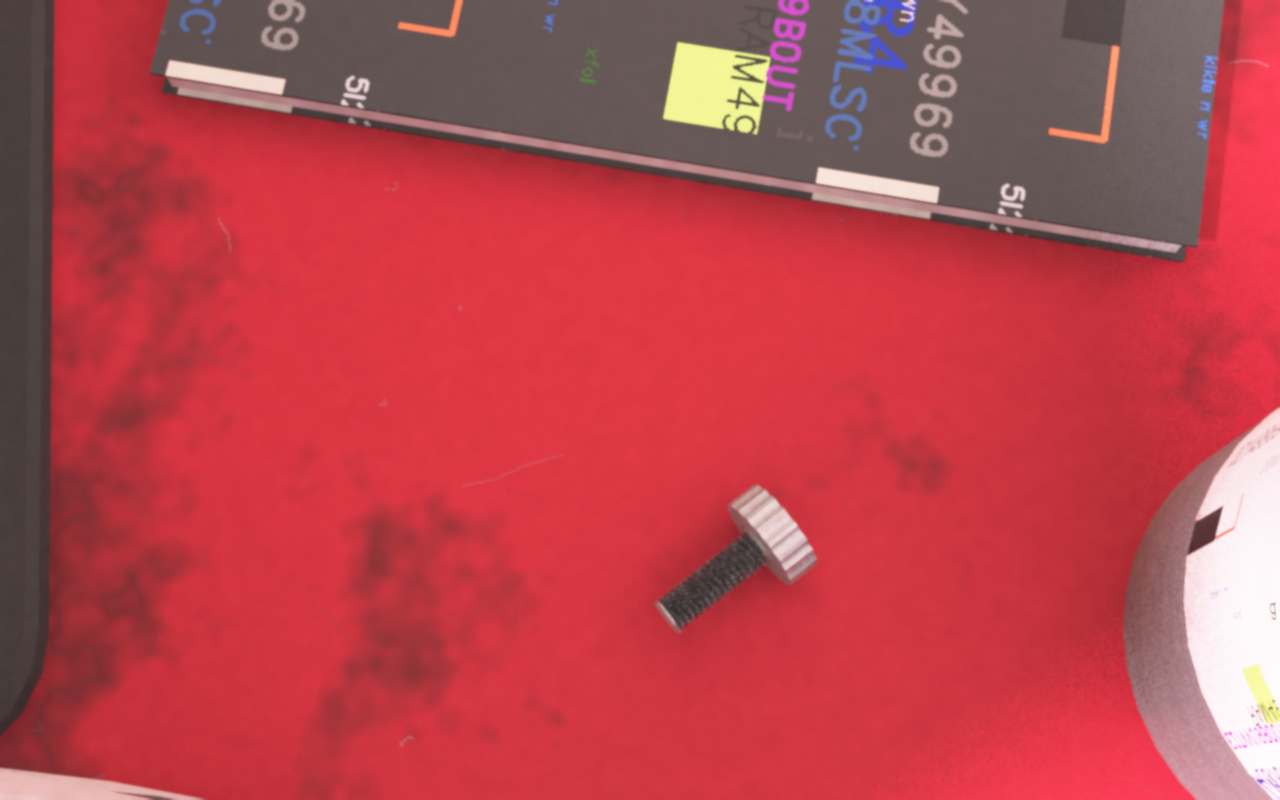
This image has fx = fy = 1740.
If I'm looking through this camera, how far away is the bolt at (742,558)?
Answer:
32.9 centimeters
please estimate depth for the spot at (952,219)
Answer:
35.7 centimeters
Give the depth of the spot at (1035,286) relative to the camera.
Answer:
35.4 centimeters
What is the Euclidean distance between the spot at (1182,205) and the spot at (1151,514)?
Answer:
6.2 centimeters
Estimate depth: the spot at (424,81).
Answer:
35.6 centimeters
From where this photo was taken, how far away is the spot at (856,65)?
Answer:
35.6 centimeters
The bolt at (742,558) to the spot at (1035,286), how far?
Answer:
8.5 centimeters
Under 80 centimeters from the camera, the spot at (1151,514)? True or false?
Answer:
True
